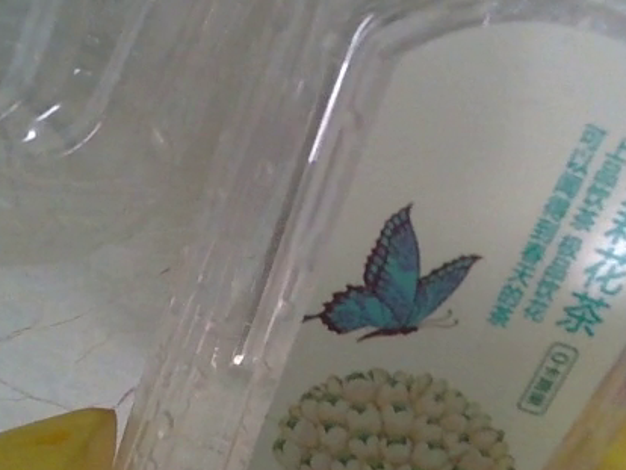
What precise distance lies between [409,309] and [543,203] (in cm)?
1.8

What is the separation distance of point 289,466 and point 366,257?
2.7 cm

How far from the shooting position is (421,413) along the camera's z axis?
0.07 meters

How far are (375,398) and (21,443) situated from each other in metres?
0.05

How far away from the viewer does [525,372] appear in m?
0.07

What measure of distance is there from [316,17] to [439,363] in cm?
6.6

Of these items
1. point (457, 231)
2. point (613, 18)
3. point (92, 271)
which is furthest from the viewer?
point (92, 271)

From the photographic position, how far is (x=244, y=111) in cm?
11.1

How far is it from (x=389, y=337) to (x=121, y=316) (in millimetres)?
82

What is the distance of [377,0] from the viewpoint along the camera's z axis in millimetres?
102

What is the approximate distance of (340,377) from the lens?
67 mm

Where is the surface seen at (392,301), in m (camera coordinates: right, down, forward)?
(0.009, 0.007, 0.064)

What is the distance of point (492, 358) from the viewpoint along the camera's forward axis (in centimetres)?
6.6

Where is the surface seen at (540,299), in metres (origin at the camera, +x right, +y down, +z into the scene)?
(0.024, 0.007, 0.063)

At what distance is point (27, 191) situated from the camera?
119mm

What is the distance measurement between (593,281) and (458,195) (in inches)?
0.68

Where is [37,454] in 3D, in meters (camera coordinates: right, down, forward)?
(-0.034, 0.027, 0.073)

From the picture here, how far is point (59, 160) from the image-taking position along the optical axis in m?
0.12

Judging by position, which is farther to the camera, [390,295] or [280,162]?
[280,162]

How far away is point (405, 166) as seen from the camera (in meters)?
0.06

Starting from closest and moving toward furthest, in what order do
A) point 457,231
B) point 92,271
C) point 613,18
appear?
point 457,231, point 613,18, point 92,271

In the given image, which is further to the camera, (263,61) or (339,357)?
(263,61)

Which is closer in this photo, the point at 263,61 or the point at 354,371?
the point at 354,371
